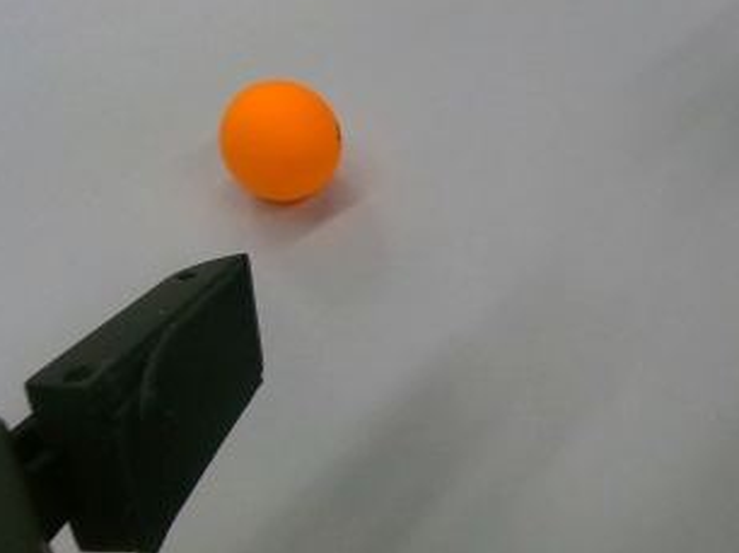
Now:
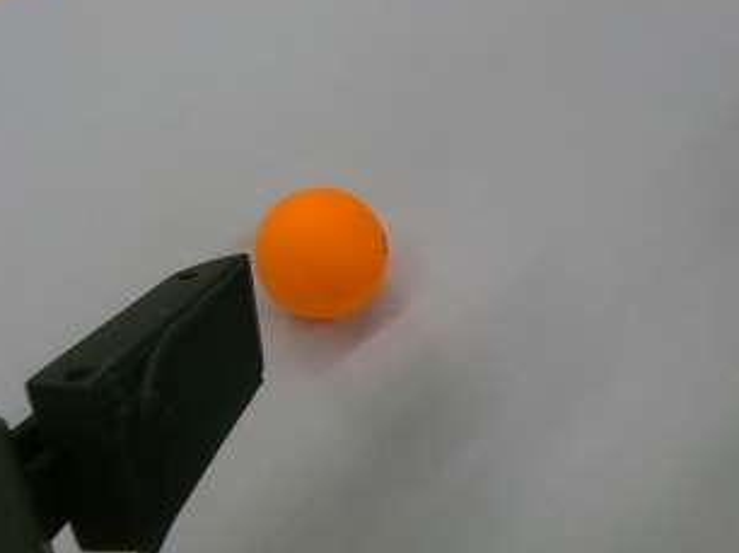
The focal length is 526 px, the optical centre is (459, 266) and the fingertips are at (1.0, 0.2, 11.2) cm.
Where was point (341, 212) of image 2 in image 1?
[300, 105]
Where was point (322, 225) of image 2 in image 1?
[281, 113]
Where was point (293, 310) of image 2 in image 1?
[256, 192]
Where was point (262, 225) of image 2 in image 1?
[226, 114]
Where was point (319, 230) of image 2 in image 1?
[279, 117]
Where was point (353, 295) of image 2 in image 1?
[312, 183]
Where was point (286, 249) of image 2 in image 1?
[249, 138]
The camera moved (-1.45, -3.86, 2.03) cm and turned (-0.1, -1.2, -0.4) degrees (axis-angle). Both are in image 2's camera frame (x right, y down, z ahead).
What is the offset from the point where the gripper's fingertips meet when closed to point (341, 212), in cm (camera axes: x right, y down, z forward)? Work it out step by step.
Match in image 1: (300, 105)
Lens distortion: small
With the camera's turn undone = (300, 105) rotated by (0.1, 1.2, 0.4) degrees = (313, 104)
Parallax in y = 104 − 212 = -108 px
Pixels from centre = 104 − 266 = -162 px
Depth = (focal length × move down − pixels from centre × move ahead) ÷ parallax = (526 × (-3.86) − (-162) × 2.03) ÷ (-108) = (-2030.36 − (-328.86)) ÷ (-108) = -1701.5 ÷ (-108) = 15.8 cm
Right of the camera = (x − centre x) × depth ÷ focal length = (341 − 459) × 15.8 ÷ 526 = -3.5 cm
Down from the camera = (y − centre y) × depth ÷ focal length = (212 − 266) × 15.8 ÷ 526 = -1.6 cm
From the fingertips = (right, down, depth) − fingertips = (-3.5, -1.6, 15.8) − (1.0, 0.2, 11.2) = (-4.5, -1.8, 4.6) cm
Between the fingers? no
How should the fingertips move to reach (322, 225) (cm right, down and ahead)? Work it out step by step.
Match in image 1: (281, 113)
Lens distortion: small
With the camera's turn undone = (281, 113) rotated by (0.1, 1.2, 0.4) degrees = (294, 112)
Parallax in y = 112 − 225 = -113 px
Pixels from centre = 112 − 266 = -154 px
Depth = (focal length × move down − pixels from centre × move ahead) ÷ parallax = (526 × (-3.86) − (-154) × 2.03) ÷ (-113) = (-2030.36 − (-312.62)) ÷ (-113) = -1717.74 ÷ (-113) = 15.2 cm
Right of the camera = (x − centre x) × depth ÷ focal length = (322 − 459) × 15.2 ÷ 526 = -4.0 cm
Down from the camera = (y − centre y) × depth ÷ focal length = (225 − 266) × 15.2 ÷ 526 = -1.2 cm
From the fingertips = (right, down, depth) − fingertips = (-4.0, -1.2, 15.2) − (1.0, 0.2, 11.2) = (-5.0, -1.4, 4.0) cm
Between the fingers? no
